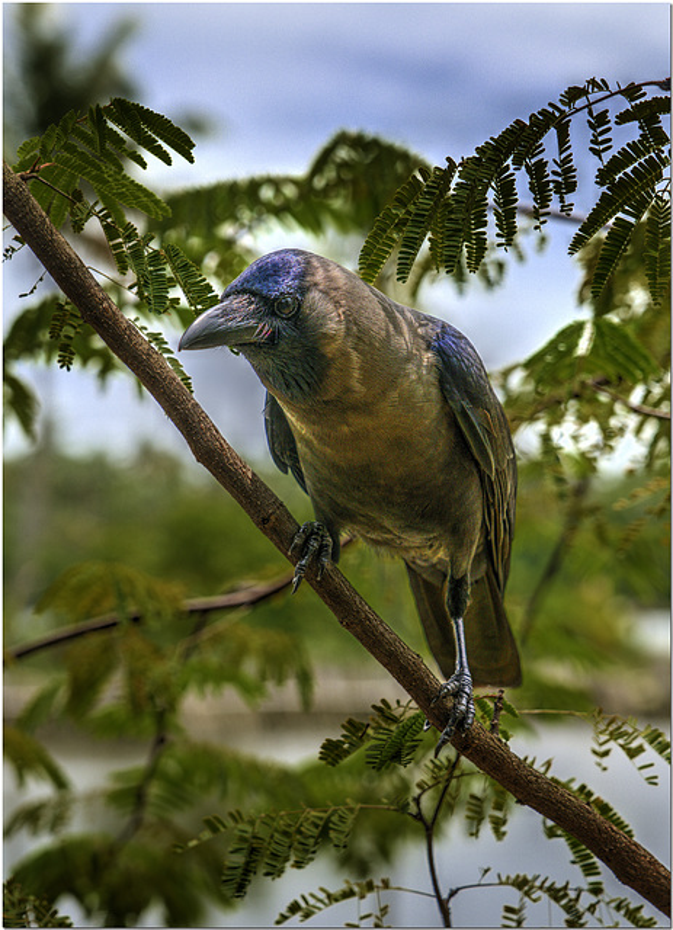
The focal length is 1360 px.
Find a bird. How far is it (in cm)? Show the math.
Location: (384, 449)
Opposite edges: (271, 253), (519, 680)
Span in the image = sqrt((519 - 271)**2 + (680 - 253)**2) = 494 px
Real span ~ 24.0 cm
Depth = focal length * real span / span in the image = 1360 * 24.0 / 494 = 66.1 cm
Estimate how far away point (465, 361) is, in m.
0.677
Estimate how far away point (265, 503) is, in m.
0.602
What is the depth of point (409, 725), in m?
0.624
